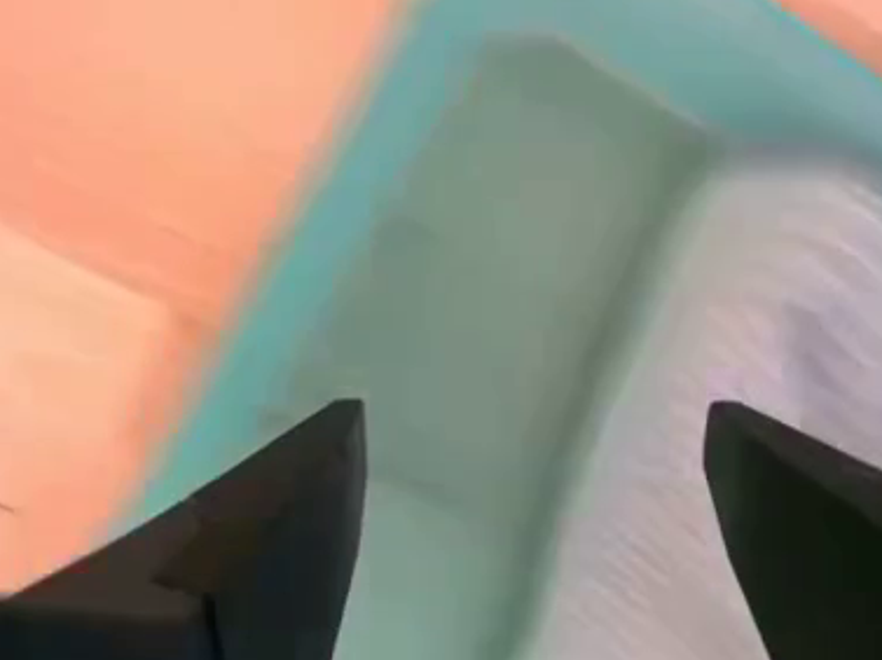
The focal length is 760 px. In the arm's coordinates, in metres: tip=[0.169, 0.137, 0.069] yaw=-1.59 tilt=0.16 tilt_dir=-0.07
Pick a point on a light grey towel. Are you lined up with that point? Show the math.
Light grey towel: pixel (763, 370)
Where the gripper would land: (521, 313)
Gap right in the picture ≈ 0.057 m
Gap up in the picture ≈ -0.012 m
Picture right, in the arm's axes = (cos(yaw), sin(yaw)) = (cos(-1.59), sin(-1.59)) = (-0.019, -1.000)
Picture up, in the arm's axes = (-sin(yaw), cos(yaw)) = (1.000, -0.019)
Move = gap right · picture right + gap up · picture up = 0.057 · (-0.019, -1.000) + (-0.012) · (1.000, -0.019) = (-0.013, -0.057) m
Goal = tip + move = (0.169, 0.137) + (-0.013, -0.057) = (0.156, 0.080) m
Distance to move = √((-0.013)² + (-0.057)²) = 0.058 m
Lined up (within 0.02 m)? 0.058 ≥ 0.02, so no
